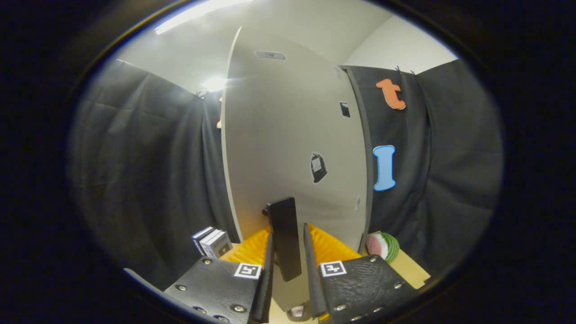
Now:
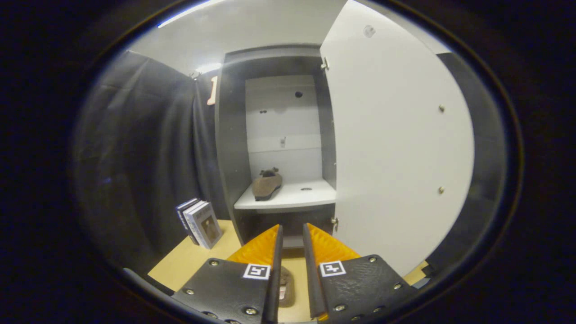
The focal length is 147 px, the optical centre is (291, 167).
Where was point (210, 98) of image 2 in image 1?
[219, 121]
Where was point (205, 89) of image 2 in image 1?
[214, 109]
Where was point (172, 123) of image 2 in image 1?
[181, 148]
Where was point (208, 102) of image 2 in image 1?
[217, 125]
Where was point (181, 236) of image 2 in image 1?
[195, 258]
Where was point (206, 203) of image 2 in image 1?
[222, 232]
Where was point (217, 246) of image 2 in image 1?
hidden
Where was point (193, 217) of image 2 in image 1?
[210, 246]
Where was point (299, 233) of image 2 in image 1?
hidden
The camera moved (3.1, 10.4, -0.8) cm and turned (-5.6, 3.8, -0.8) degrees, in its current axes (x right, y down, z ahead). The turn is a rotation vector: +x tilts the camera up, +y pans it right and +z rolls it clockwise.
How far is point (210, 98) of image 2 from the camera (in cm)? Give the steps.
Same point in image 1: (219, 121)
Lens distortion: too large to triangulate
Depth: about 84.9 cm
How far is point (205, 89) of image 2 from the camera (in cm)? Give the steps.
Same point in image 1: (214, 109)
Lens distortion: too large to triangulate
Depth: about 84.3 cm
